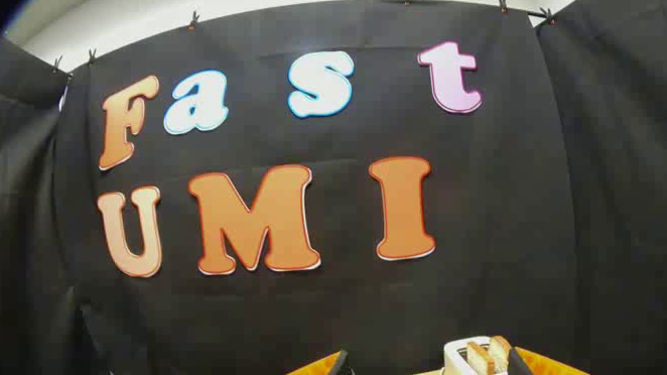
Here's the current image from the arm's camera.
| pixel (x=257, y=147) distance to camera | 87.6 cm |
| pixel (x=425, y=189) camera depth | 84.1 cm |
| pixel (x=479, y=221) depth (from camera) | 82.5 cm |
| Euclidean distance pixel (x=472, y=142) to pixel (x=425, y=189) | 21.0 cm |
